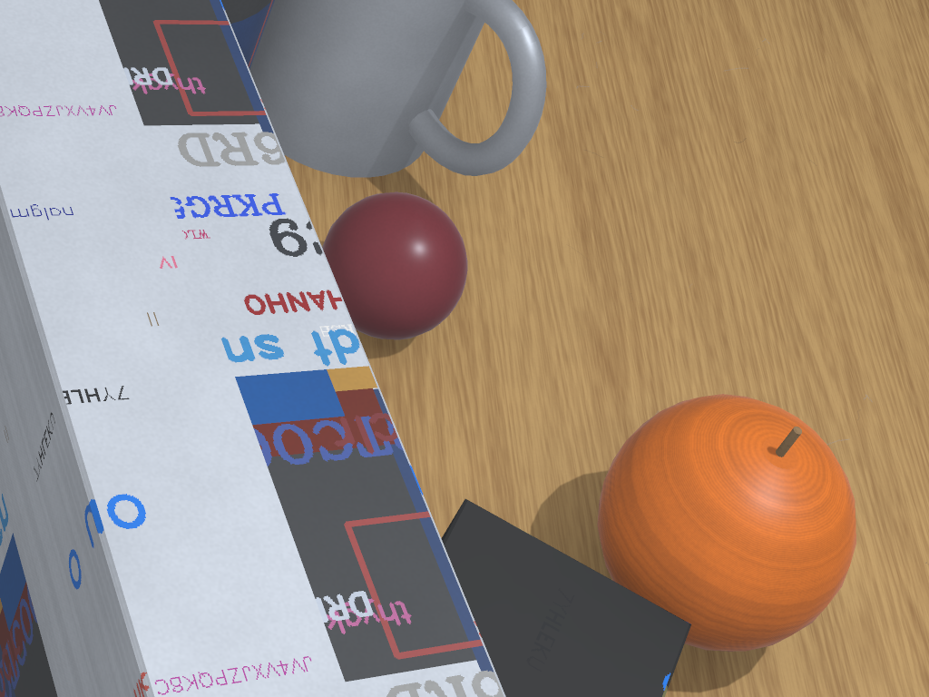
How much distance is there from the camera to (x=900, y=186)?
0.713m

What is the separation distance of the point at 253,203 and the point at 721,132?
361 millimetres

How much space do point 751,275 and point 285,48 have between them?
17.6 centimetres

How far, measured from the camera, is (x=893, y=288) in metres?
0.674

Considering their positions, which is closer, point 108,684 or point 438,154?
point 108,684

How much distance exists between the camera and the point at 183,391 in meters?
0.329

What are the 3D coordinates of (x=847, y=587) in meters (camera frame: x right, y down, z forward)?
(0.113, 0.071, 0.577)

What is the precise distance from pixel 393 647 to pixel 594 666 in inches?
7.33

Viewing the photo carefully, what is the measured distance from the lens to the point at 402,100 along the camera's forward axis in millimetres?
593

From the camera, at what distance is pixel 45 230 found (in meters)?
0.342

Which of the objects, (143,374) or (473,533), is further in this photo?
(473,533)

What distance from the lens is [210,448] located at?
324mm

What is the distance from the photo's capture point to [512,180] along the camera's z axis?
0.641 meters

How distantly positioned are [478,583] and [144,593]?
0.657 feet

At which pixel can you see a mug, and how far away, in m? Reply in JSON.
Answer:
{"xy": [390, 83], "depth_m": 0.586}

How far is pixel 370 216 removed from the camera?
550mm

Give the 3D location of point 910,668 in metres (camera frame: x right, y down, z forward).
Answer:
(0.129, 0.093, 0.565)

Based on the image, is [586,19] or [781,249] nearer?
[781,249]
